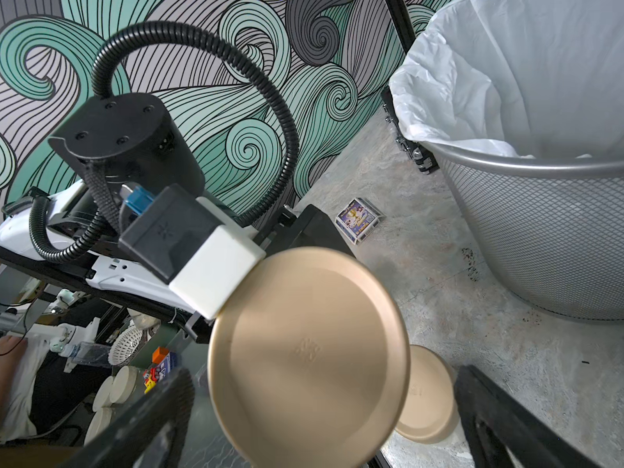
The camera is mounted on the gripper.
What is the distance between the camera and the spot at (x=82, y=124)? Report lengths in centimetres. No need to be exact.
It's roughly 16 cm from the lens.
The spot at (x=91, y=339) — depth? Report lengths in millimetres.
Approximately 962 mm.
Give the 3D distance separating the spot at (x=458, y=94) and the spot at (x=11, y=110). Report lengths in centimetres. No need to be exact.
Around 73 cm, point to point.
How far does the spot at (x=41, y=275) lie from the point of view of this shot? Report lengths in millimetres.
That's 370 mm.
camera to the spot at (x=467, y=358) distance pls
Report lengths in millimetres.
Maybe 345 mm.
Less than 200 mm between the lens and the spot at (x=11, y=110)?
no
